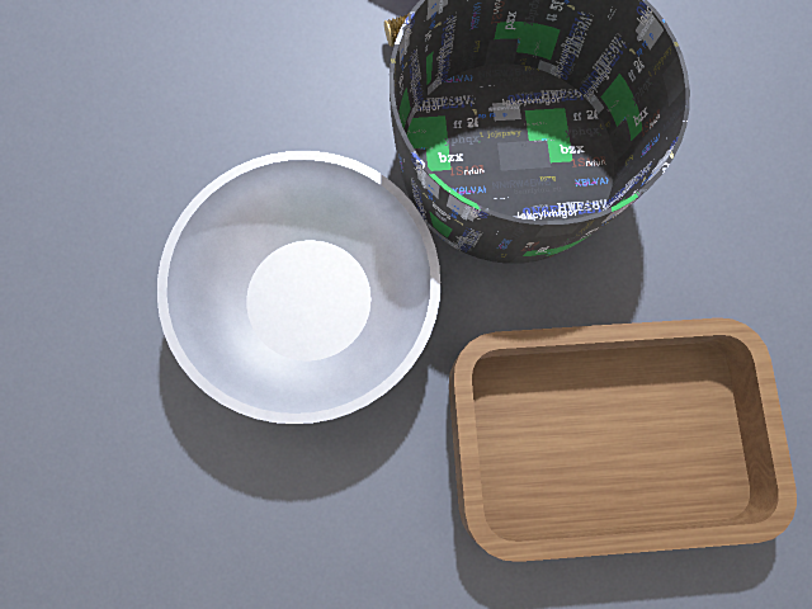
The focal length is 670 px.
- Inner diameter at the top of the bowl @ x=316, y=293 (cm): 10
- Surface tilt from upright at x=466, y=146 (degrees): 90
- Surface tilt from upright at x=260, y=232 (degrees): 54
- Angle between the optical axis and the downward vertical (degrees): 13
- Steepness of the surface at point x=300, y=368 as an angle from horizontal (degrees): 31
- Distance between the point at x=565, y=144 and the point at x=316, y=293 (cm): 13
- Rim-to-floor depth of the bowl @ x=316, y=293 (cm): 3
